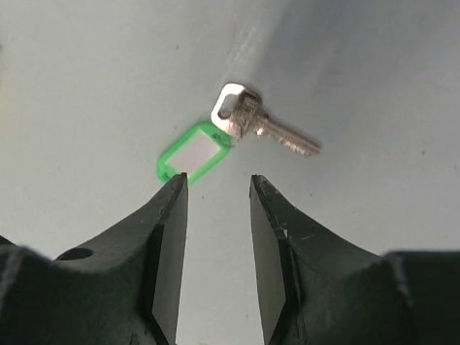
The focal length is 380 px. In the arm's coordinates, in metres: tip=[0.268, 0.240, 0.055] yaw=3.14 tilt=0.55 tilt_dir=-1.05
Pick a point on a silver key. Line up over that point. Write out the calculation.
Silver key: at (268, 124)
Where the gripper would land: (244, 138)
Offset right in the picture ≈ 0.011 m
Offset up in the picture ≈ 0.009 m
Picture right, in the arm's axes = (cos(yaw), sin(yaw)) = (cos(3.14), sin(3.14)) = (-1.000, 0.002)
Picture up, in the arm's axes = (-sin(yaw), cos(yaw)) = (-0.002, -1.000)
Move = offset right × picture right + offset up × picture up = 0.011 × (-1.000, 0.002) + 0.009 × (-0.002, -1.000) = (-0.011, -0.009) m
Goal = tip + move = (0.268, 0.240) + (-0.011, -0.009) = (0.257, 0.231) m
Length of the move = √((-0.011)² + (-0.009)²) = 0.014 m
Lined up already (within 0.02 m)? 0.014 < 0.02, so yes
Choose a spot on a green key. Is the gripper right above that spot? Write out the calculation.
Green key: at (193, 152)
Where the gripper would land: (244, 138)
Offset right in the picture ≈ -0.027 m
Offset up in the picture ≈ -0.011 m
Picture right, in the arm's axes = (cos(yaw), sin(yaw)) = (cos(3.14), sin(3.14)) = (-1.000, 0.002)
Picture up, in the arm's axes = (-sin(yaw), cos(yaw)) = (-0.002, -1.000)
Move = offset right × picture right + offset up × picture up = -0.027 × (-1.000, 0.002) + (-0.011) × (-0.002, -1.000) = (0.027, 0.011) m
Goal = tip + move = (0.268, 0.240) + (0.027, 0.011) = (0.295, 0.251) m
Length of the move = √(0.027² + 0.011²) = 0.029 m
Lined up (within 0.02 m)? 0.029 ≥ 0.02, so no
